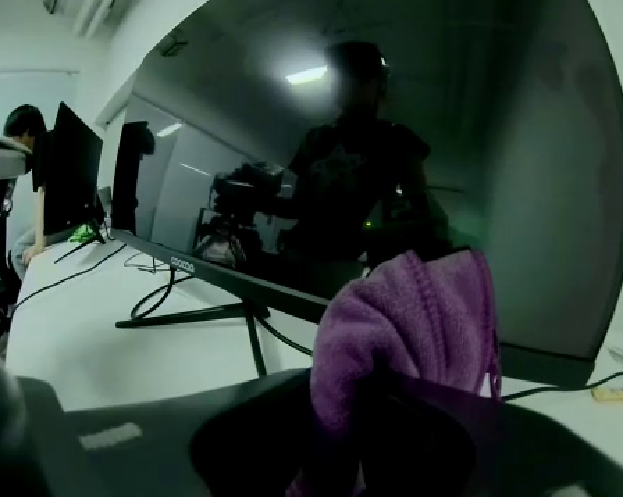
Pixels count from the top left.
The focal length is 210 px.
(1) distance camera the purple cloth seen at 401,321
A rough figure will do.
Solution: Maybe 81 mm.
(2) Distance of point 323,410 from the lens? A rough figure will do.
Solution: Estimated at 76 mm.
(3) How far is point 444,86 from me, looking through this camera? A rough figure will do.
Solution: The camera is 79 mm from point 444,86.
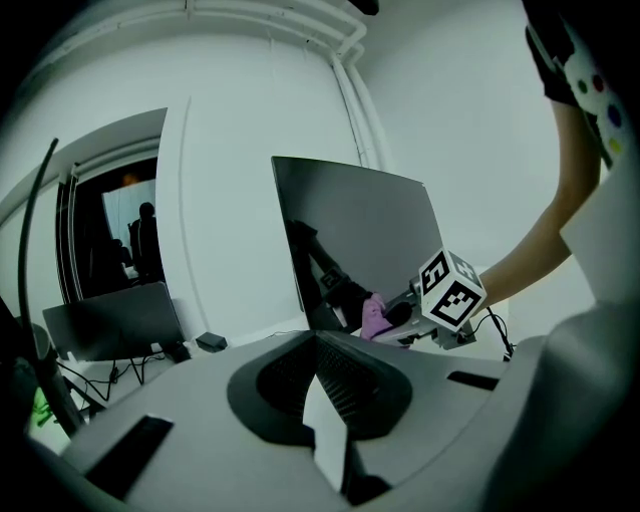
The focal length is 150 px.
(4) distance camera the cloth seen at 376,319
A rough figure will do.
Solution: Maybe 256 mm.
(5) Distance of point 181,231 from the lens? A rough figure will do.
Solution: Estimated at 446 mm.
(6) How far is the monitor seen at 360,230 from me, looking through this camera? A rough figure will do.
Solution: The camera is 331 mm from the monitor seen at 360,230.
